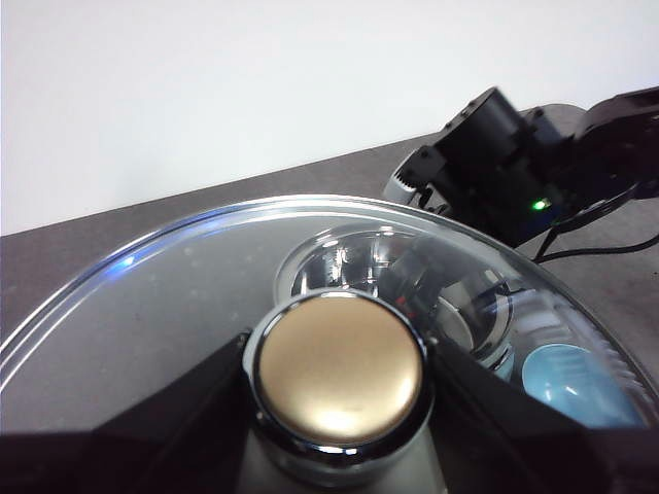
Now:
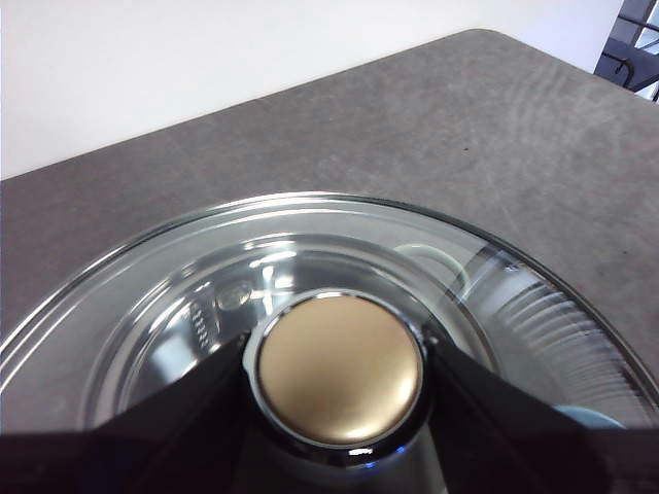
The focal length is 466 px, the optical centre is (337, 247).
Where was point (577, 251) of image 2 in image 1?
[613, 268]
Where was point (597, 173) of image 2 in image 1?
[644, 215]
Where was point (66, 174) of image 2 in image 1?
[237, 189]
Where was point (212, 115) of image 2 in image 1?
[337, 158]
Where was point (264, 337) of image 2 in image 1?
moved
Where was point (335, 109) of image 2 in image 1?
hidden
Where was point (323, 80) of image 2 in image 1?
[422, 138]
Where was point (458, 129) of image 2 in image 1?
hidden
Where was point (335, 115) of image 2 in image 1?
hidden
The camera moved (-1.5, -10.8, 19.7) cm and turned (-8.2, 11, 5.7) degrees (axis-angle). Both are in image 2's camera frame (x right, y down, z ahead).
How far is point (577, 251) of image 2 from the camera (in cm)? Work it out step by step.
Same point in image 1: (613, 268)
Lens distortion: small
Corrected for the turn = (613, 268) rotated by (8.2, -11, -5.7) degrees = (502, 181)
Parallax in x = 502 - 577 = -75 px
Pixels from centre = 502 - 337 = 165 px
Depth = (focal length × move right - pixels from centre × move ahead) / parallax = (466 × (-1.5) - 165 × 19.7) / (-75) = (-699 - 3250.5) / (-75) = -3949.5 / (-75) = 52.7 cm
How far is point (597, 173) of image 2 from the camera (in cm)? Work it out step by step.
Same point in image 1: (644, 215)
Lens distortion: small
Corrected for the turn = (644, 215) rotated by (8.2, -11, -5.7) degrees = (527, 129)
Parallax in x = 527 - 597 = -70 px
Pixels from centre = 527 - 337 = 190 px
Depth = (focal length × move right - pixels from centre × move ahead) / parallax = (466 × (-1.5) - 190 × 19.7) / (-70) = (-699 - 3743) / (-70) = -4442 / (-70) = 63.5 cm
